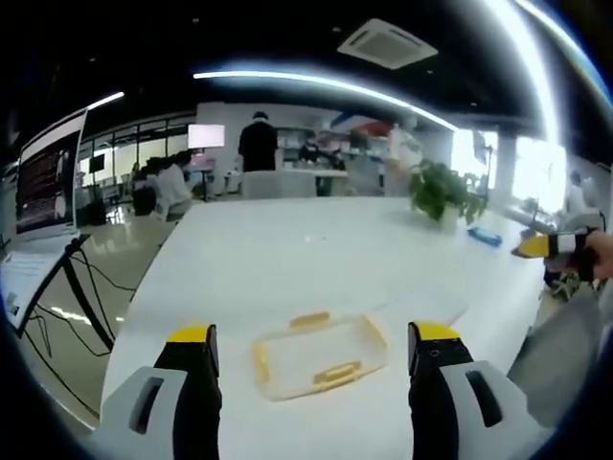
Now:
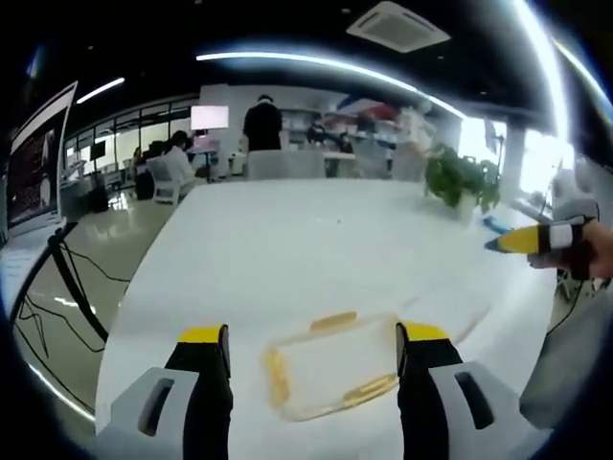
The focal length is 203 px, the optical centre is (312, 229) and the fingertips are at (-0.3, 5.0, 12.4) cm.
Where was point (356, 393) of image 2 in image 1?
[323, 376]
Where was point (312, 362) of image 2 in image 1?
[290, 353]
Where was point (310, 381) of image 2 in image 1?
[288, 368]
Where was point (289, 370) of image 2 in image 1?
[271, 358]
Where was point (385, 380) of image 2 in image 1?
[350, 367]
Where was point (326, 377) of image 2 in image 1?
[301, 364]
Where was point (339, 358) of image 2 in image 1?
[314, 350]
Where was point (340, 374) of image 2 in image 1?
[314, 362]
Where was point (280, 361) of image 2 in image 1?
[262, 351]
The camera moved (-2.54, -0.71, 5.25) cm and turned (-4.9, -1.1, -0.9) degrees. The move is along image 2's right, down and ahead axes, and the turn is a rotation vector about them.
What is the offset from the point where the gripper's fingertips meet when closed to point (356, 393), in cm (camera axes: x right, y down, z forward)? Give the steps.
In image 1: (323, 376)
Lens distortion: too large to triangulate
Depth by eye ≈ 13.8 cm
Right of the camera ≈ 4.1 cm
Down from the camera ≈ 15.1 cm
From the fingertips = (right, down, depth) - fingertips = (4.1, 15.1, 13.8) - (-0.3, 5.0, 12.4) = (4.4, 10.1, 1.4) cm
Would closing now pinch that exact spot? no
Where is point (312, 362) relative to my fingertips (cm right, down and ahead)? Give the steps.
In image 1: (290, 353)
Lens distortion: too large to triangulate
Depth by eye ≈ 19.1 cm
Right of the camera ≈ 0.1 cm
Down from the camera ≈ 14.8 cm
From the fingertips = (right, down, depth) - fingertips = (0.1, 14.8, 19.1) - (-0.3, 5.0, 12.4) = (0.4, 9.8, 6.7) cm
Would closing now pinch that exact spot? no
